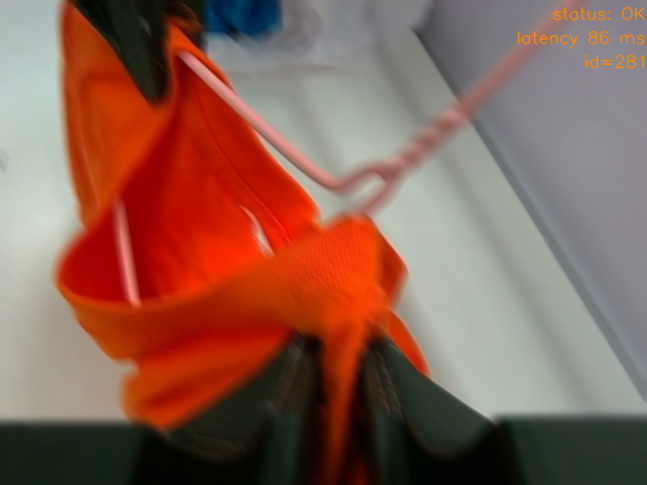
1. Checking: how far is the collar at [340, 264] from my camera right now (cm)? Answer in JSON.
{"value_cm": 11.9}
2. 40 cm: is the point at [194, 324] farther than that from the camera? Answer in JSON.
{"value": false}
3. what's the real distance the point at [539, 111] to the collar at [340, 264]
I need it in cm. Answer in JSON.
{"value_cm": 62.6}
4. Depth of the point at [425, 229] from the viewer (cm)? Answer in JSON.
{"value_cm": 59.4}
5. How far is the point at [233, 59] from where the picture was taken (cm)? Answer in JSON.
{"value_cm": 62.0}
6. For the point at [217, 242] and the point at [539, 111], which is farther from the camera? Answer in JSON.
{"value": "point at [539, 111]"}
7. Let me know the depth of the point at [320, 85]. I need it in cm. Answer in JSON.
{"value_cm": 67.0}
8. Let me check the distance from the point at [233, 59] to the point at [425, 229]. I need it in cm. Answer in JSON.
{"value_cm": 30.2}
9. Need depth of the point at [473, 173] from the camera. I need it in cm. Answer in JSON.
{"value_cm": 66.7}
